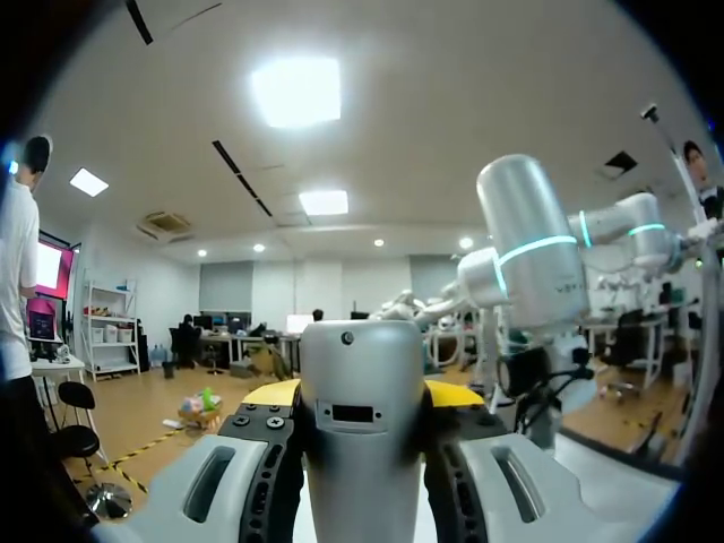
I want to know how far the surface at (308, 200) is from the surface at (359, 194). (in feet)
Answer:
2.2 feet
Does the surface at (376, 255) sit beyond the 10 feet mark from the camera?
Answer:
Yes
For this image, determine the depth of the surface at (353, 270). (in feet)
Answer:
15.5 feet
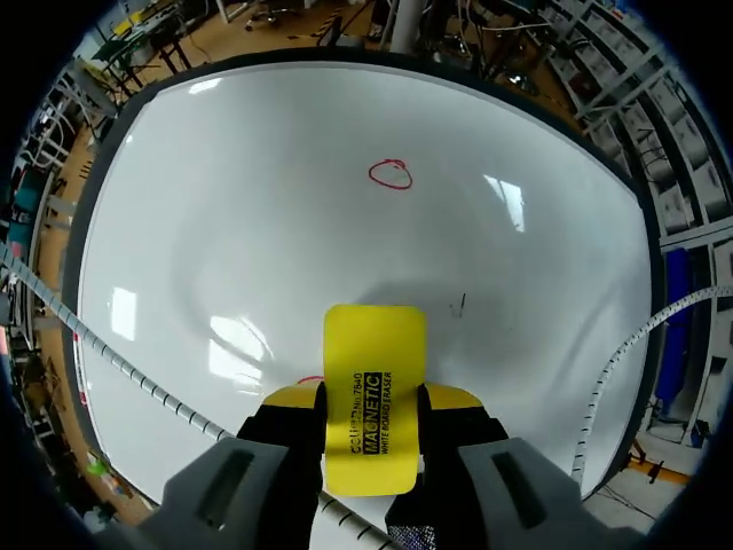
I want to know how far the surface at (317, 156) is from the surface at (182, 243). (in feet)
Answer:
0.4 feet
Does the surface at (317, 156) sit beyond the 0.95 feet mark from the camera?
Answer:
No
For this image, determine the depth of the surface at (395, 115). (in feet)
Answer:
0.6 feet
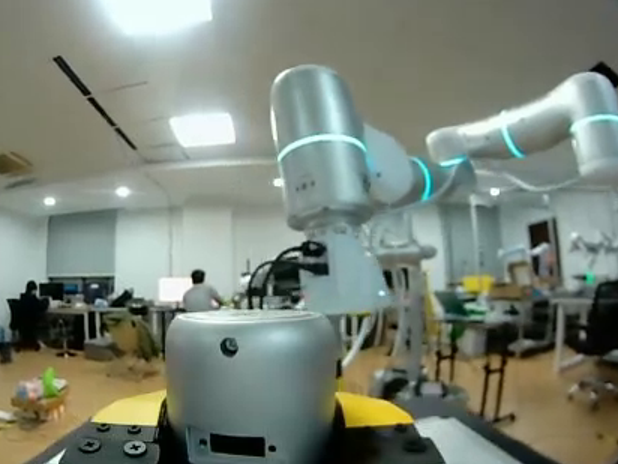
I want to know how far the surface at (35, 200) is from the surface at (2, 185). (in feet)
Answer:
2.2 feet
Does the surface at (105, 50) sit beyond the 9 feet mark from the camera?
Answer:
No
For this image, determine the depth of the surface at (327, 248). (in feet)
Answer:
1.0 feet
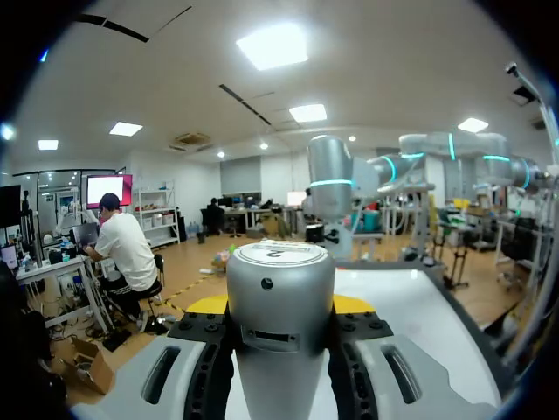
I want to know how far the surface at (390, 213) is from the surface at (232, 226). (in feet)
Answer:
15.1 feet
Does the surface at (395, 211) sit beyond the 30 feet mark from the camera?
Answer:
No
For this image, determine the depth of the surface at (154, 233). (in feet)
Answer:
12.7 feet
